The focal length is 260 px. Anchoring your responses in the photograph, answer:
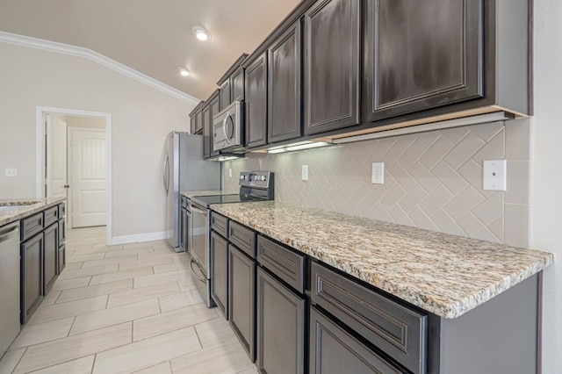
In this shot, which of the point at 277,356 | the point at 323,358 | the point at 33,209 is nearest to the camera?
the point at 323,358

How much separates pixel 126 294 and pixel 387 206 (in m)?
2.52

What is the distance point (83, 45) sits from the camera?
12.1 ft

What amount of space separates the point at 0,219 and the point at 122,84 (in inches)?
132

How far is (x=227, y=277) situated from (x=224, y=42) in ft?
7.53

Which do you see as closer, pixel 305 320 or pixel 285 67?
pixel 305 320

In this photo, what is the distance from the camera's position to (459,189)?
1.07m

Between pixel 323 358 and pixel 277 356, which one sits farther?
pixel 277 356

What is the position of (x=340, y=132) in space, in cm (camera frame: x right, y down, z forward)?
(30, -28, 130)

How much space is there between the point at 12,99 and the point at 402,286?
5.08 m

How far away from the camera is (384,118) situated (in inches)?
41.3

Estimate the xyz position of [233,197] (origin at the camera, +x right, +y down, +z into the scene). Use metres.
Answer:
(-0.51, 0.12, 2.75)

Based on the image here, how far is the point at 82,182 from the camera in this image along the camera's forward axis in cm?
545

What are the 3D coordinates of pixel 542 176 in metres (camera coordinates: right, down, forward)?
(0.89, -0.04, 0.88)

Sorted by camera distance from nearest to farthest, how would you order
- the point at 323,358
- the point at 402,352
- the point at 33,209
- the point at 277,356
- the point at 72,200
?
the point at 402,352, the point at 323,358, the point at 277,356, the point at 33,209, the point at 72,200

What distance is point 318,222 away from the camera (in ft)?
4.61

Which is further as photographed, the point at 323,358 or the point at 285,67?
the point at 285,67

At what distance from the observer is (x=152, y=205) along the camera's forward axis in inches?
177

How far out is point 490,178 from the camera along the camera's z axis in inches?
38.4

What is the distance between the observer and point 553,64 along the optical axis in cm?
86

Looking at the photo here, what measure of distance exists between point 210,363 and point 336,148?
1.58 metres

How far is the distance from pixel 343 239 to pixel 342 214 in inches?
24.1

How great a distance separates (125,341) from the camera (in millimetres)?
1784
